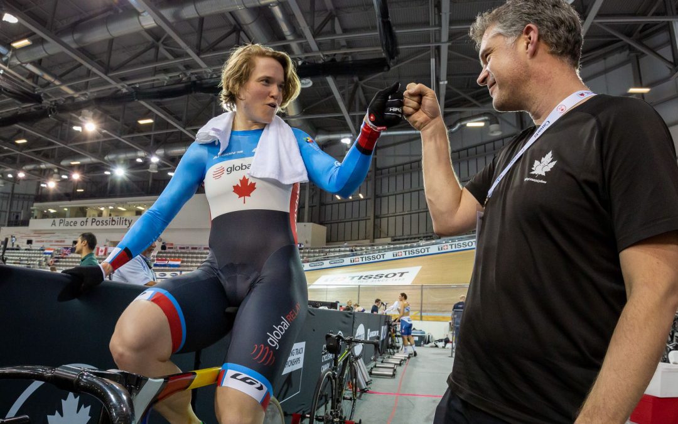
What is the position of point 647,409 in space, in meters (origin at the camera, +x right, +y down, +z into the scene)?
(2.71, 1.74, 3.48)

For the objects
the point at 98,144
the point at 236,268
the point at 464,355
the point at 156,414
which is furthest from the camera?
the point at 98,144

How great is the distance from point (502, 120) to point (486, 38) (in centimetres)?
2048

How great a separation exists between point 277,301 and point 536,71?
109cm

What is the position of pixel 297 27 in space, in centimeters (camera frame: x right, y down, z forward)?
(-136, -603, 1296)

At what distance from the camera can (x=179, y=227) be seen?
25125 millimetres

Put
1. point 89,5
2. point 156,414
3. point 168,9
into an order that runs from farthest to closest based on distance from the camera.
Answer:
1. point 89,5
2. point 168,9
3. point 156,414

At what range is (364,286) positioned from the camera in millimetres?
15070

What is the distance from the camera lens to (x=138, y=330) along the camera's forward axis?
1.19 m

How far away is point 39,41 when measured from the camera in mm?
13016

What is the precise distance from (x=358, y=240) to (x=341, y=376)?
21.3 m

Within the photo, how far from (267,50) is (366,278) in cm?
1399

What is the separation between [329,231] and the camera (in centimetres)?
2655

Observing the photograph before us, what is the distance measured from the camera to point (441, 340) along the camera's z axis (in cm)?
1320

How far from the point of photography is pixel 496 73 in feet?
3.95

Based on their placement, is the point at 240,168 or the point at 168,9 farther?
the point at 168,9

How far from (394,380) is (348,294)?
851 centimetres

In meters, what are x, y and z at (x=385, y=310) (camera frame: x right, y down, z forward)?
(1.47, 3.13, 12.60)

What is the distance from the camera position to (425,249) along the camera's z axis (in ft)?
48.7

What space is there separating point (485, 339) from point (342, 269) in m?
16.2

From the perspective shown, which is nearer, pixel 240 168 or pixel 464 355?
pixel 464 355

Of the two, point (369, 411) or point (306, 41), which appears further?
point (306, 41)

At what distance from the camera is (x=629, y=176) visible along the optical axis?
2.56 ft
